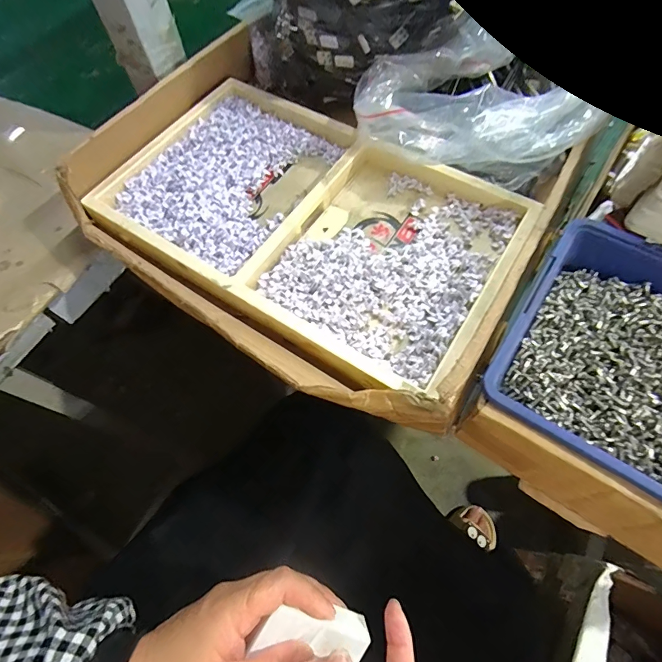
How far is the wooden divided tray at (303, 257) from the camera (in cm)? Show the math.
Edge pixels: (148, 142), (486, 320)
Actual size ≈ 31.0 cm
Size in pixels = √((486 - 148)² + (320 - 142)²) = 382 px
Focal length ≈ 390 px
Depth = focal length · actual size / size in pixels = 390 · 31.0 / 382 = 31.6 cm
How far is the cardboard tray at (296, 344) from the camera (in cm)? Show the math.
Edge pixels: (58, 165), (507, 317)
Actual size ≈ 37.9 cm
Size in pixels = √((507 - 58)² + (317 - 165)²) = 474 px
Depth = focal length · actual size / size in pixels = 390 · 37.9 / 474 = 31.2 cm
